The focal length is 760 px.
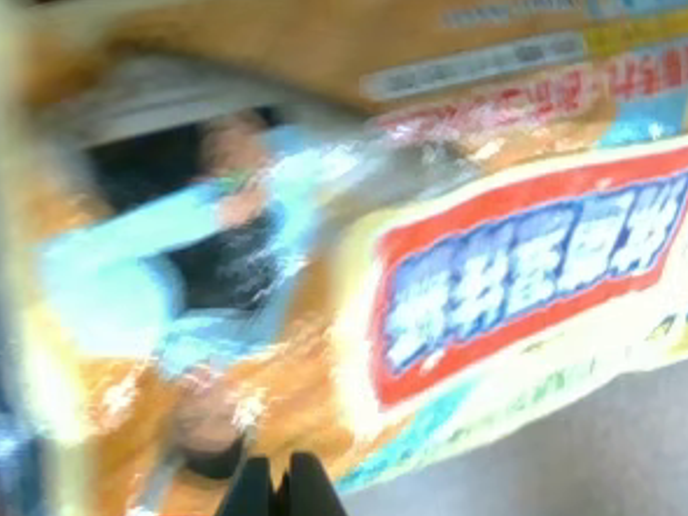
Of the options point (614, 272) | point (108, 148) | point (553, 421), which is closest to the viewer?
point (108, 148)

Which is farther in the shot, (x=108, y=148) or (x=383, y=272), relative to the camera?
(x=383, y=272)

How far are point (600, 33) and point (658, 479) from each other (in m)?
0.226

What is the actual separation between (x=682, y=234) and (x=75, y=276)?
137 mm

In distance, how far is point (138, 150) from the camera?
0.113 meters

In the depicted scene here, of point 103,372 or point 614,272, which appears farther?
point 614,272

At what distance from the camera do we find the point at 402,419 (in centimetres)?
16.8

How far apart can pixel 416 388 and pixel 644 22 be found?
0.286 ft

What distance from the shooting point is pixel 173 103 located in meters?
0.113

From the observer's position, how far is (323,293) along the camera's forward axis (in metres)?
0.140

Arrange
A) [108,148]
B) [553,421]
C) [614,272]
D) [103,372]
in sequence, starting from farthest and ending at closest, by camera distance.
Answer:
1. [553,421]
2. [614,272]
3. [103,372]
4. [108,148]

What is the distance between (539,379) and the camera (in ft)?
0.620

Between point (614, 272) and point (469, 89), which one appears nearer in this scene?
point (469, 89)

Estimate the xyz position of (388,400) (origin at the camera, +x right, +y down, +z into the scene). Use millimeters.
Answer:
(9, 30, 162)

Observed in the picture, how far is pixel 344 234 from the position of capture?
0.441 feet

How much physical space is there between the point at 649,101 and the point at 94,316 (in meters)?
0.115

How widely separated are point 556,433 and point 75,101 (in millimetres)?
207

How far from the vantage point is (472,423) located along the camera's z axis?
0.184 metres

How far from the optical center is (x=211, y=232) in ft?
0.407

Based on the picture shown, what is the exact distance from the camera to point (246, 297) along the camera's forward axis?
0.134 meters

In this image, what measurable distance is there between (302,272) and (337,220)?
1.1cm

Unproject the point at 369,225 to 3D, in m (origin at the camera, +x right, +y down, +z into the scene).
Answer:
(0.004, -0.006, 0.136)

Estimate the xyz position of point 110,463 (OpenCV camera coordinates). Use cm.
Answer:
(-4.5, 4.0, 14.5)
